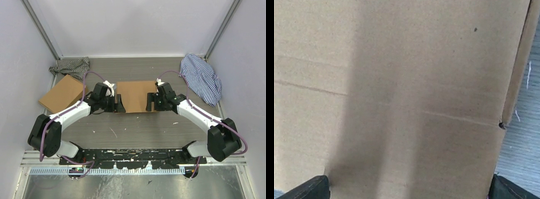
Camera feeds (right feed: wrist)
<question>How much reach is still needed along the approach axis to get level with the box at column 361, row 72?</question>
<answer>32 mm</answer>
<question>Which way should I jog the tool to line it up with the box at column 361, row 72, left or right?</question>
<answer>left</answer>
